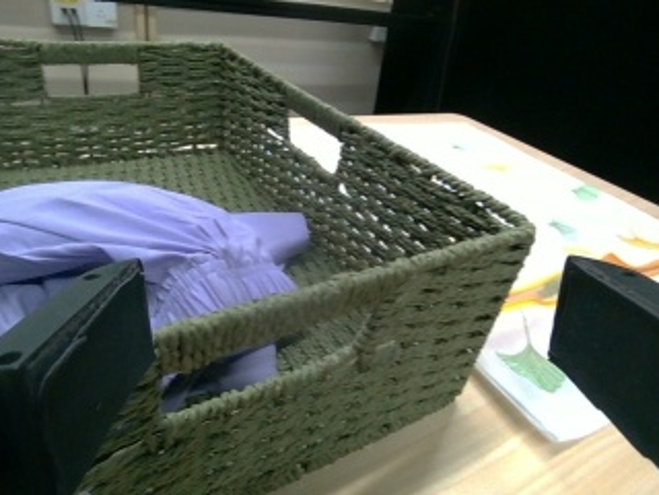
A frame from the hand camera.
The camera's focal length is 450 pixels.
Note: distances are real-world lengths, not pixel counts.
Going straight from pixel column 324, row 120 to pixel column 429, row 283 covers 179 mm.
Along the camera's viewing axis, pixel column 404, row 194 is 264 mm out.
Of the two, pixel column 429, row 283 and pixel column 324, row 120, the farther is pixel column 324, row 120.
